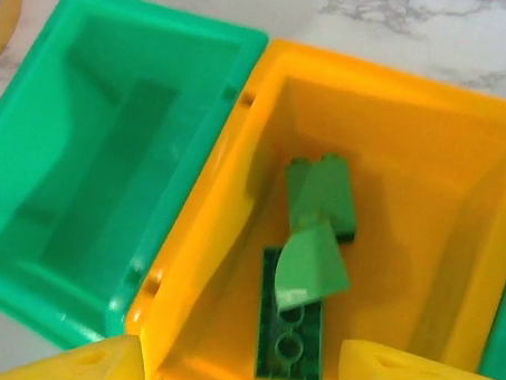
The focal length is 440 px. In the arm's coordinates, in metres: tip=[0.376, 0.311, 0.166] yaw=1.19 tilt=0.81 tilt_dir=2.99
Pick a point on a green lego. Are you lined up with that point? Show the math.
Green lego: pixel (289, 333)
Where the gripper would land if it went straight down: (303, 356)
Error right in the image ≈ -0.006 m
Error up in the image ≈ 0.010 m
Image right, in the arm's axes = (cos(yaw), sin(yaw)) = (cos(1.19), sin(1.19)) = (0.372, 0.928)
Image up, in the arm's axes = (-sin(yaw), cos(yaw)) = (-0.928, 0.372)
Move = error right × image right + error up × image up = -0.006 × (0.372, 0.928) + 0.010 × (-0.928, 0.372) = (-0.012, -0.002) m
New position = tip + move = (0.376, 0.311) + (-0.012, -0.002) = (0.364, 0.309) m
Distance to move = √((-0.012)² + (-0.002)²) = 0.012 m
Lined up (within 0.02 m)? 0.012 < 0.02, so yes
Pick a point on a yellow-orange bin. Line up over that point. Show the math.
Yellow-orange bin: pixel (446, 160)
Where the gripper would land if it went straight down: (303, 356)
Error right in the image ≈ 0.072 m
Error up in the image ≈ 0.087 m
Image right, in the arm's axes = (cos(yaw), sin(yaw)) = (cos(1.19), sin(1.19)) = (0.372, 0.928)
Image up, in the arm's axes = (-sin(yaw), cos(yaw)) = (-0.928, 0.372)
Move = error right × image right + error up × image up = 0.072 × (0.372, 0.928) + 0.087 × (-0.928, 0.372) = (-0.054, 0.099) m
New position = tip + move = (0.376, 0.311) + (-0.054, 0.099) = (0.322, 0.410) m
Distance to move = √((-0.054)² + 0.099²) = 0.113 m
Lined up already (within 0.02 m)? 0.113 ≥ 0.02, so no
